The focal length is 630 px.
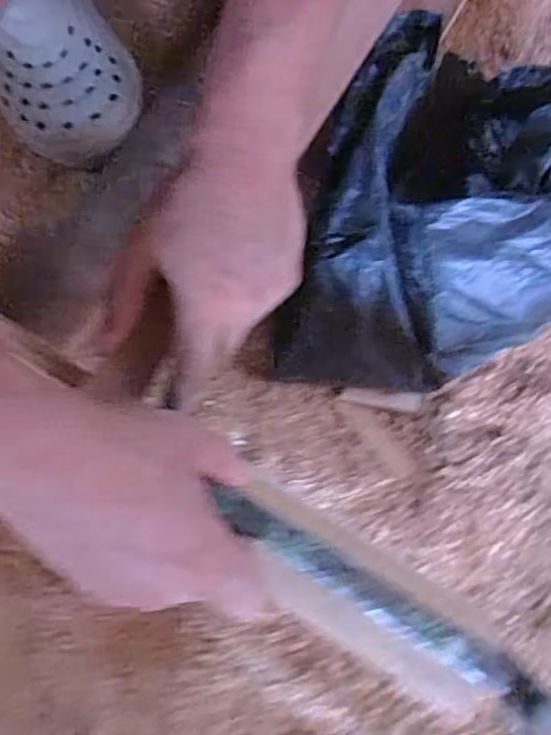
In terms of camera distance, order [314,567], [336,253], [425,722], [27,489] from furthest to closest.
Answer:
[425,722] → [336,253] → [314,567] → [27,489]

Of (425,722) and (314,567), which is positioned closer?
(314,567)

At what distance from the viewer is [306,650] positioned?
1.729ft

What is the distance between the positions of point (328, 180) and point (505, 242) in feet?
0.462

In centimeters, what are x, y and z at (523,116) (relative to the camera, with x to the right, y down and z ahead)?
(19.0, -19.4, 45.5)

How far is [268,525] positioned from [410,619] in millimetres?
90

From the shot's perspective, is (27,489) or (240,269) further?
(240,269)

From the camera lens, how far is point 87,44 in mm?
513

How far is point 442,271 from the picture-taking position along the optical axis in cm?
44.7

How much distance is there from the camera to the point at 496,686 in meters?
0.364

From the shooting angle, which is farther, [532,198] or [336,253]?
[336,253]

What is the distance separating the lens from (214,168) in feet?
1.081

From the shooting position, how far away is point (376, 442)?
0.543 m

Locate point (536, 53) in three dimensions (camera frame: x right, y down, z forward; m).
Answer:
(0.265, -0.320, 0.591)

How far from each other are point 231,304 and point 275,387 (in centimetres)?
20.8

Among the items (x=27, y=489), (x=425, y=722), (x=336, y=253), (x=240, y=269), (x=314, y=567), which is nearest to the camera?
(x=27, y=489)

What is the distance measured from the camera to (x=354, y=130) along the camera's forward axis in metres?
0.462

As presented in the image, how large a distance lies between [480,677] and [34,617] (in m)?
0.337

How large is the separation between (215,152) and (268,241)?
0.187ft

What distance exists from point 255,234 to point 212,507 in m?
0.141

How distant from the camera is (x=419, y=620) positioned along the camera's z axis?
1.213 ft

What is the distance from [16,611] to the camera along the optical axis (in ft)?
1.736

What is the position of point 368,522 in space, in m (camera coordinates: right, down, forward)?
(0.075, 0.117, 0.540)
